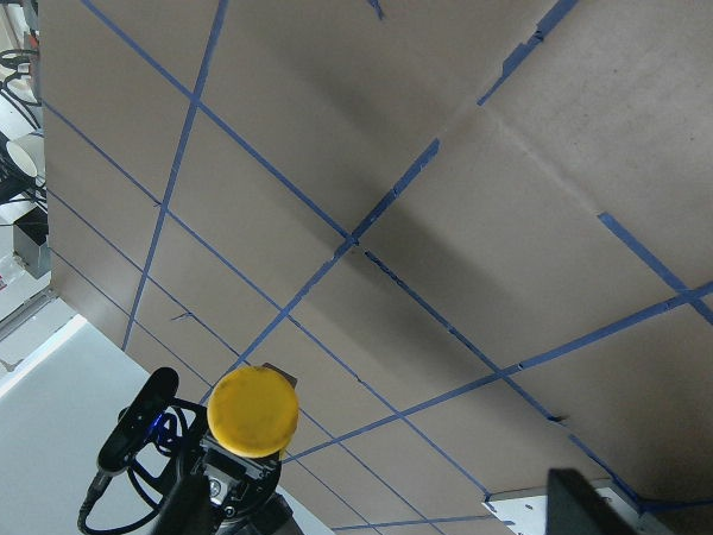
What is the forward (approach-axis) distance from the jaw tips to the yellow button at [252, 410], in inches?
6.3 inches
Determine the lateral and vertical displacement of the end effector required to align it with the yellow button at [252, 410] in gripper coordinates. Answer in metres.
0.061 metres left and 0.034 metres down
